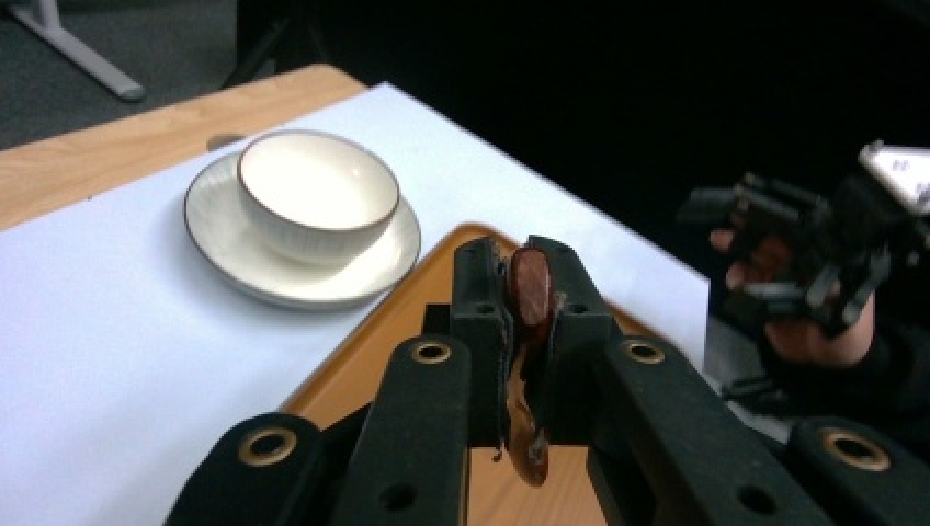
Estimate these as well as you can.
the bowl grasp width (cm) ... 11.0
